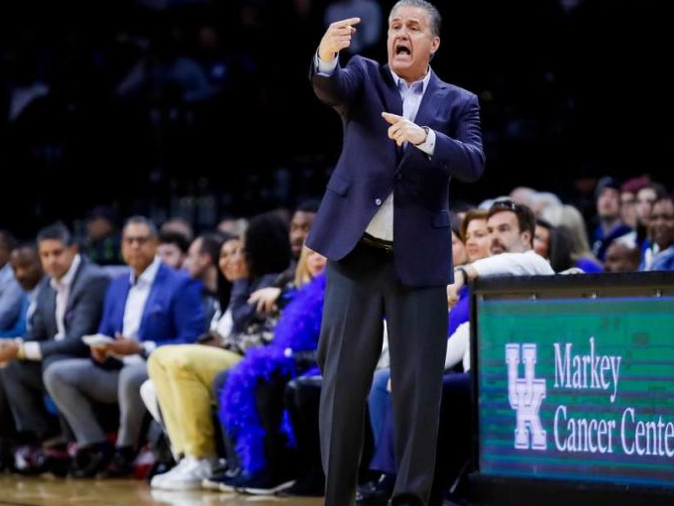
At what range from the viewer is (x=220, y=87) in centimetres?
3164

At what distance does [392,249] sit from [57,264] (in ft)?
31.4

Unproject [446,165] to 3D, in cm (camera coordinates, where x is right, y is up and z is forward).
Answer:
(39, 31, 1136)

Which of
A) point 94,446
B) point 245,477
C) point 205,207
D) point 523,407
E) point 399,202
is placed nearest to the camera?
point 399,202

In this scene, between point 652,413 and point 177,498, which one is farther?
point 177,498

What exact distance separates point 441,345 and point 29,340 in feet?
32.3

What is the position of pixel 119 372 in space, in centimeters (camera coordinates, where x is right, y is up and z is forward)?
(-138, -76, 2027)

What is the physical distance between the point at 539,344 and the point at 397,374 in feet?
7.64

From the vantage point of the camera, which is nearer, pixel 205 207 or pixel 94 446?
pixel 94 446

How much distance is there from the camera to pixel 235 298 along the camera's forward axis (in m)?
19.0

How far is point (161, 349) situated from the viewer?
60.5 ft

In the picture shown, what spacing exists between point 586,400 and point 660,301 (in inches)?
30.9

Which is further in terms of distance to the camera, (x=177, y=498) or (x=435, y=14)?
(x=177, y=498)

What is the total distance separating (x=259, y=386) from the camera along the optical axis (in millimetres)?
17400

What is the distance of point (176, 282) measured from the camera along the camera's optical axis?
799 inches

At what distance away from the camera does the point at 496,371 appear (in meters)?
14.8

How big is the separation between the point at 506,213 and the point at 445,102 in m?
4.03

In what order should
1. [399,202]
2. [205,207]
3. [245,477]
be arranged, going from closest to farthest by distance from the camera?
1. [399,202]
2. [245,477]
3. [205,207]

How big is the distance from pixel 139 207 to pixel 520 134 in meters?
4.43

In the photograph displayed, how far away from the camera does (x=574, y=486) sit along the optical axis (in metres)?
13.7

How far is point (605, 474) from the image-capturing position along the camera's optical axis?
13.5 m

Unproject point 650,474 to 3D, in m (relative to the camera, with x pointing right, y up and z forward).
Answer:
(1.29, -0.91, 13.11)

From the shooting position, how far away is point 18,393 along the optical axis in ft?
70.3
